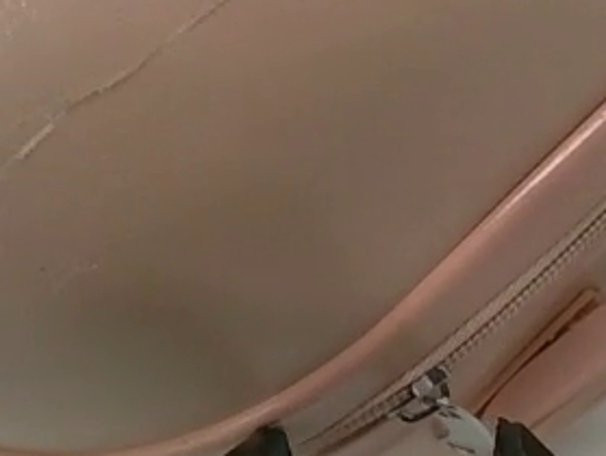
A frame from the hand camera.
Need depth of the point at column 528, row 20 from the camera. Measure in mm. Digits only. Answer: 115
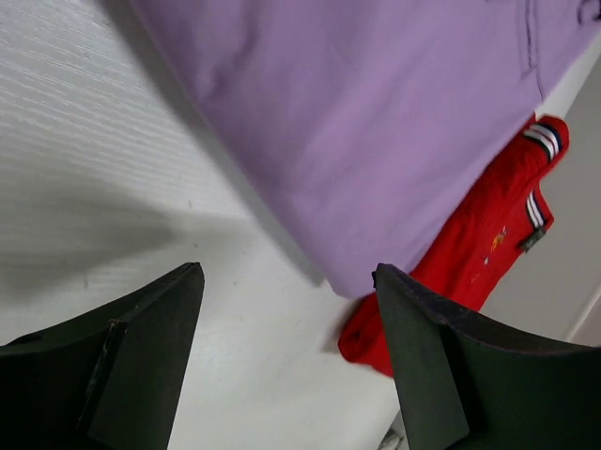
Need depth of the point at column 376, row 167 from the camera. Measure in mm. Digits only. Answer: 184
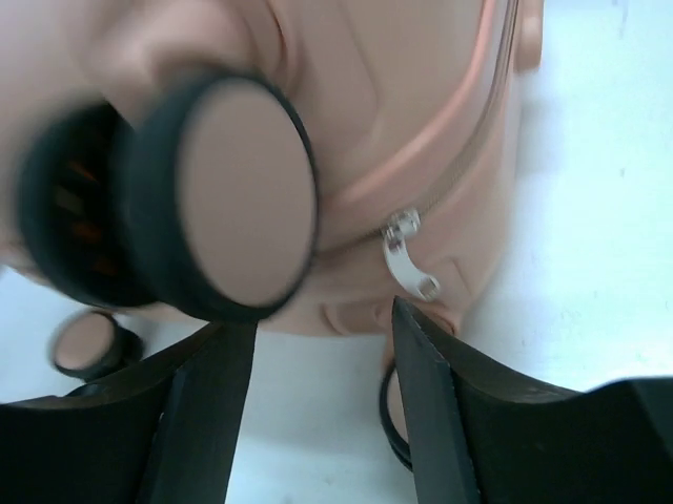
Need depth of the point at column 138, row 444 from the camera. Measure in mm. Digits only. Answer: 62
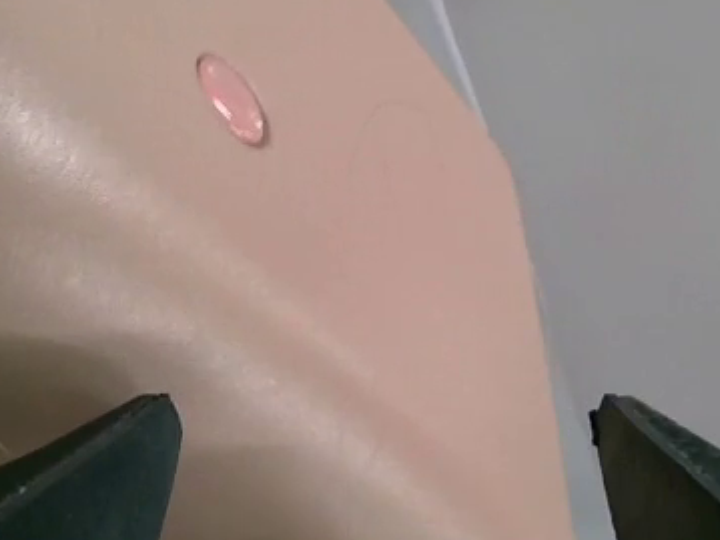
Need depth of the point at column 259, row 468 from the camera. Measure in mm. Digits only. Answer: 186
